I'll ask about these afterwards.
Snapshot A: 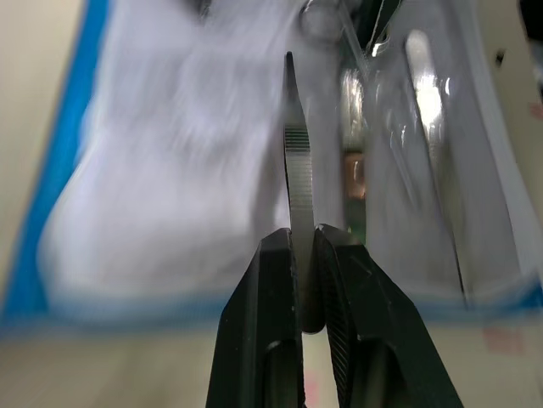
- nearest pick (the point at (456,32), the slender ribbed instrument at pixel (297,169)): slender ribbed instrument at pixel (297,169)
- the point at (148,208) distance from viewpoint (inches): 4.9
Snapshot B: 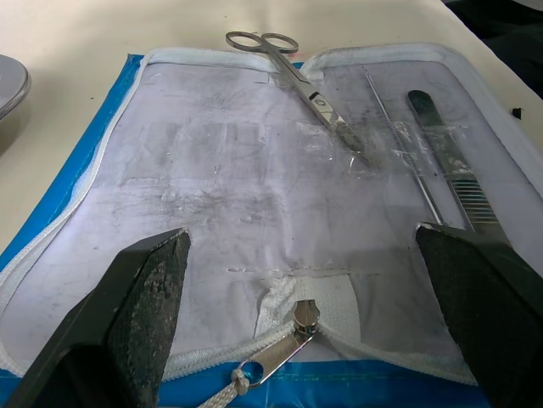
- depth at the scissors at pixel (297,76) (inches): 6.9
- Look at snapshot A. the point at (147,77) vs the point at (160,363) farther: point at (147,77)
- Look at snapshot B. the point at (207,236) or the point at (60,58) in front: point at (207,236)
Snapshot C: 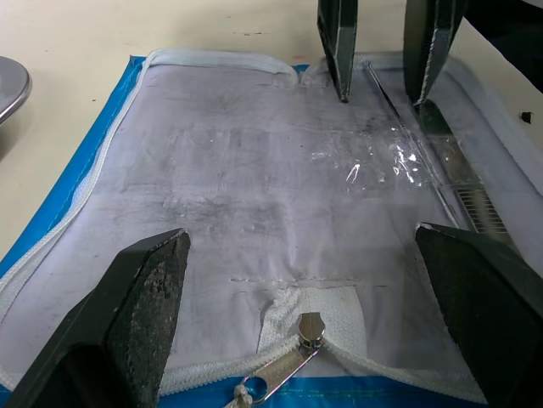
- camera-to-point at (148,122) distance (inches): 6.0
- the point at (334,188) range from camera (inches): 4.8
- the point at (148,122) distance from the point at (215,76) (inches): 1.9
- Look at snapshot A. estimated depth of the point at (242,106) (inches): 5.6
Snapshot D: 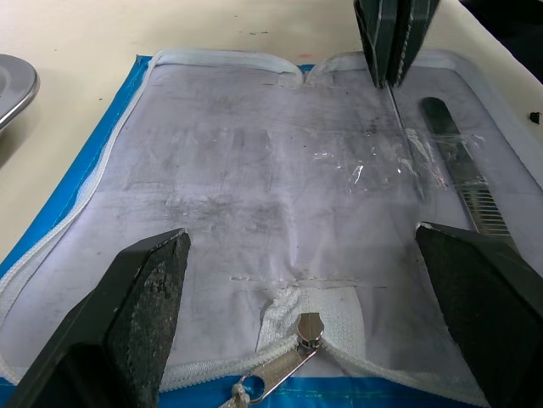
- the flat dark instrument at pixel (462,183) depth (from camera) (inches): 4.7
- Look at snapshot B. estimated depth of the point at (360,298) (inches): 3.7
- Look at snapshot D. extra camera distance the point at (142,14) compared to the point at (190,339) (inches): 6.9
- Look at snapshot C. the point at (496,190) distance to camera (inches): 4.6
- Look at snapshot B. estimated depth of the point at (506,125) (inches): 5.9
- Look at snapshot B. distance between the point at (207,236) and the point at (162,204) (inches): 0.9
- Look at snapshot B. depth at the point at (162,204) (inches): 4.8
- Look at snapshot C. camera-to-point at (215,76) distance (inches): 7.0
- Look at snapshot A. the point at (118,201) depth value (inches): 4.9
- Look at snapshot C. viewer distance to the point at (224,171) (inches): 5.1
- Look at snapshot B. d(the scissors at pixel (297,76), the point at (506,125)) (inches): 4.0
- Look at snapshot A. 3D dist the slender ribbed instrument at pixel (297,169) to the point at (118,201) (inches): 2.7
